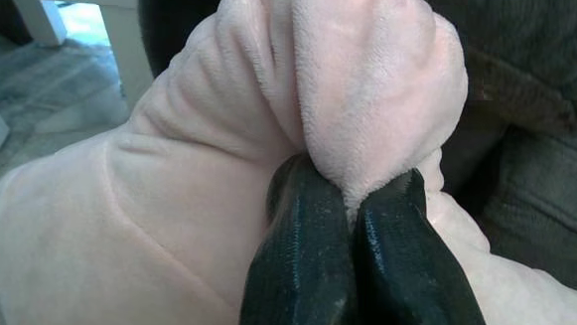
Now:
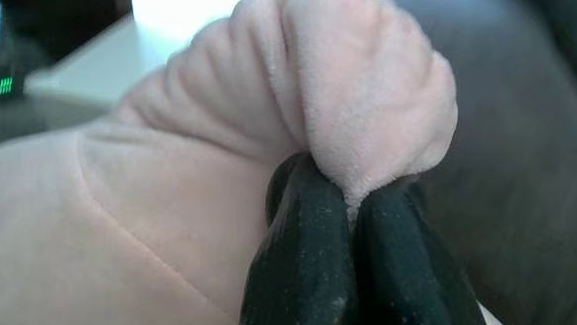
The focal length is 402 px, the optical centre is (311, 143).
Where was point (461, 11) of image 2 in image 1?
out of view
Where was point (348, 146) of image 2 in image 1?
moved
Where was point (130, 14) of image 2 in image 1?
out of view
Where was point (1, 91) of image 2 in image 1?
out of view
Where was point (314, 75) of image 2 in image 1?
moved
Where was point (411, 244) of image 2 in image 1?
on the gripper
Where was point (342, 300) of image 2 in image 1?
on the gripper
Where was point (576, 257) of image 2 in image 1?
out of view
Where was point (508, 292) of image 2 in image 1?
out of view
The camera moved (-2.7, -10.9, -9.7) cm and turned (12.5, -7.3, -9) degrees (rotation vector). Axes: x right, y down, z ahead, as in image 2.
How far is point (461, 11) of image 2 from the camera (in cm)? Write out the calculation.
Same point in image 1: out of view, so can't triangulate
Depth ≈ 43.1 cm
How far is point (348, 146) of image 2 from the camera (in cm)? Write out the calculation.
Same point in image 1: it moved, so can't triangulate
Depth ≈ 7.6 cm
